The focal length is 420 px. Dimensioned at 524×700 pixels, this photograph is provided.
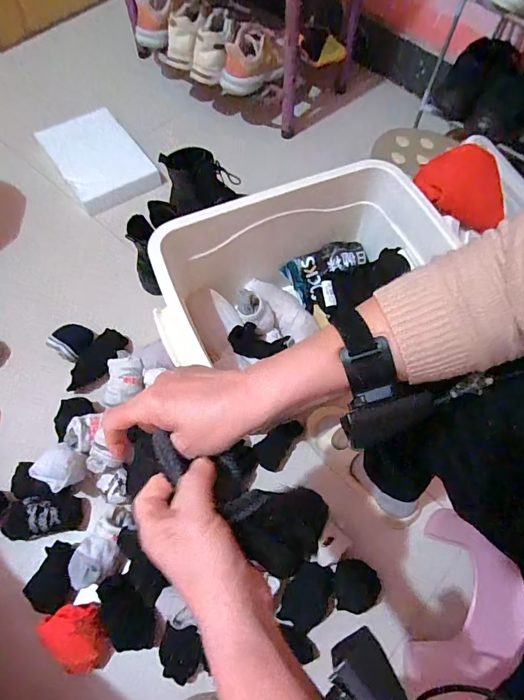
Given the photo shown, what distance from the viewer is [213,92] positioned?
119.6 cm

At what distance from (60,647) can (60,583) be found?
0.330ft

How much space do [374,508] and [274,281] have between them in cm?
51.1

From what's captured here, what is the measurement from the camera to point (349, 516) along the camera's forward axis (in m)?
0.716

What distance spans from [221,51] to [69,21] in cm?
71.4

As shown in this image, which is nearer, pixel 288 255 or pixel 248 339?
pixel 248 339

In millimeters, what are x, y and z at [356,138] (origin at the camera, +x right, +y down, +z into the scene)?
(383, -838, 1761)

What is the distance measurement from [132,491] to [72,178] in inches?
31.43

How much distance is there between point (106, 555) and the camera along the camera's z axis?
2.132ft

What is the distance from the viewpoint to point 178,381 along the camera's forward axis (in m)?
0.329

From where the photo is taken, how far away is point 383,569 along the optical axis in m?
0.676

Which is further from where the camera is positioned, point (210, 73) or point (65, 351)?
point (210, 73)

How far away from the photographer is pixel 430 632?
0.619 meters

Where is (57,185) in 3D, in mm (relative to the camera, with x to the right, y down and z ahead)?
(-509, -403, 1095)

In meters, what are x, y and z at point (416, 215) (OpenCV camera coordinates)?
(0.264, -0.225, 0.731)

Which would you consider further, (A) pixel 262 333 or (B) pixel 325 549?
(A) pixel 262 333

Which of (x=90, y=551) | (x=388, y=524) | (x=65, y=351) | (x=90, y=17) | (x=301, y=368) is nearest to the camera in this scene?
(x=301, y=368)

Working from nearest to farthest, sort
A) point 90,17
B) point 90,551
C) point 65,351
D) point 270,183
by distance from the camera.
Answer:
point 90,551 → point 65,351 → point 90,17 → point 270,183

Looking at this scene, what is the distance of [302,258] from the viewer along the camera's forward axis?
0.862 meters

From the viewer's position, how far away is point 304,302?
846mm

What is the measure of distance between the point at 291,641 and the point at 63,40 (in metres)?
1.839

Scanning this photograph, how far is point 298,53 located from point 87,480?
1189 mm

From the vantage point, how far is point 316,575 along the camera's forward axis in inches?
25.71
